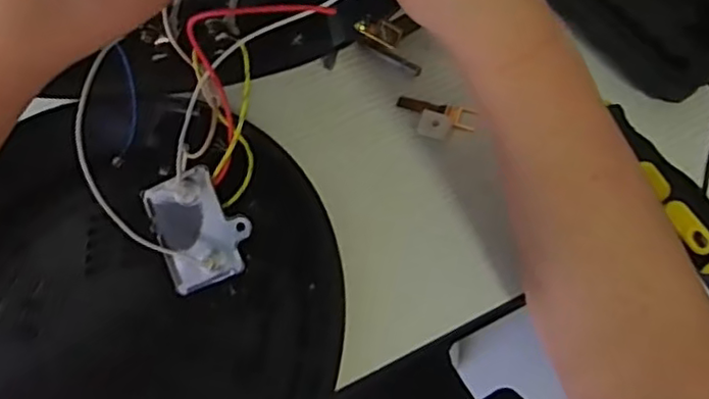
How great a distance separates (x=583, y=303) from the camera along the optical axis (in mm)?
279

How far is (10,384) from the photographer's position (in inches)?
14.51

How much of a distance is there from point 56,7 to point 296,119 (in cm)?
18.8

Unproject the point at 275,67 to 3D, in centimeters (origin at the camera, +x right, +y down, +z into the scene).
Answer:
(-5.0, -8.6, 41.6)

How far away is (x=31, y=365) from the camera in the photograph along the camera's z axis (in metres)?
0.37

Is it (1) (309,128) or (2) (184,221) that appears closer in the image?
(2) (184,221)

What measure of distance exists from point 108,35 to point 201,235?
0.14 meters

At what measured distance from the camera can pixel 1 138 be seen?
24.9 cm

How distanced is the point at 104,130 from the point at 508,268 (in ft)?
0.83

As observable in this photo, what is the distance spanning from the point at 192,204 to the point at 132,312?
0.07m

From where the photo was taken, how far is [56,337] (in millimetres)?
373

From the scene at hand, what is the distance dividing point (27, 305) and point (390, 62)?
25.0 centimetres

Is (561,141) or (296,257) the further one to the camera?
(296,257)

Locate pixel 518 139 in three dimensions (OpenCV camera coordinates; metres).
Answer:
(0.069, -0.025, 0.260)

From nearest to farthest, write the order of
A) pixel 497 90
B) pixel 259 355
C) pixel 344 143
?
pixel 497 90 < pixel 259 355 < pixel 344 143

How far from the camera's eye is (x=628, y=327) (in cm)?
26.7

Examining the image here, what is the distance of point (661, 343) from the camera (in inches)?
10.49

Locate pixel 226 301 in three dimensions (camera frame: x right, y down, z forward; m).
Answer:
(-0.067, 0.054, 0.359)

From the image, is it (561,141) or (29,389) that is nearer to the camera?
(561,141)

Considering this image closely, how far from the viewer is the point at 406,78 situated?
15.73 inches

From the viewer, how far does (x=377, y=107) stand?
1.302ft

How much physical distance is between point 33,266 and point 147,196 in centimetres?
8.2

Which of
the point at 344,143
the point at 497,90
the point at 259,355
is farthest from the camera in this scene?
the point at 344,143
